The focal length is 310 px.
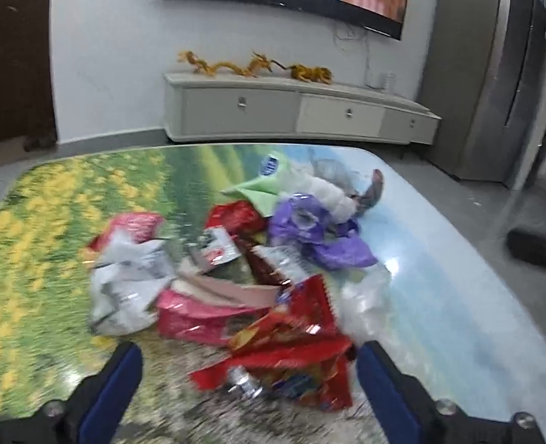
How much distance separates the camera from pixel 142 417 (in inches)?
5.42

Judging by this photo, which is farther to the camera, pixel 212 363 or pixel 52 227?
pixel 52 227

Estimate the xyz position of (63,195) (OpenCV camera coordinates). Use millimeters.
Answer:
(-244, -38, 305)

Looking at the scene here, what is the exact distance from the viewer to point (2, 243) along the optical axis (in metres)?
0.227

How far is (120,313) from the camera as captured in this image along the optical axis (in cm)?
16.1

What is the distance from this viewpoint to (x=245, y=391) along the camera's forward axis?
164 mm

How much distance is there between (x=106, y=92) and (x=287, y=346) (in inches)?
65.02

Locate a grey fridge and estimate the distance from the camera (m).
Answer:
(487, 85), 1.560 m

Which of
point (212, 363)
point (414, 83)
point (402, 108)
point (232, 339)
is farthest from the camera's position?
point (414, 83)

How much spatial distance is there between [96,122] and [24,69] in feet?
2.929

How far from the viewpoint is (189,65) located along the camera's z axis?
4.602 feet

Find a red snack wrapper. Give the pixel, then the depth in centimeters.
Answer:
(289,357), 12.9 centimeters

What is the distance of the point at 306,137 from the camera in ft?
5.453

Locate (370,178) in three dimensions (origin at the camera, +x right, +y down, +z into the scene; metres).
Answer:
(0.144, -0.067, 0.444)

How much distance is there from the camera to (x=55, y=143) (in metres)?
1.492

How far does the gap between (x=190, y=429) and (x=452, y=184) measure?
220.7 centimetres

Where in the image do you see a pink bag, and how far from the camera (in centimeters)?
[204, 313], 17.6 centimeters

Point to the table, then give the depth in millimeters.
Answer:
[2, 282], 190 millimeters

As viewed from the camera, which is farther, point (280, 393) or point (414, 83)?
point (414, 83)

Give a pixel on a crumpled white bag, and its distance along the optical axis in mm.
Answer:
[127,276], 170 mm

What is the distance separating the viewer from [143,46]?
128.2 cm

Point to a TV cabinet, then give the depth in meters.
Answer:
[296,109], 1.530 meters

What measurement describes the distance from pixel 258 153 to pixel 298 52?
1.478 m
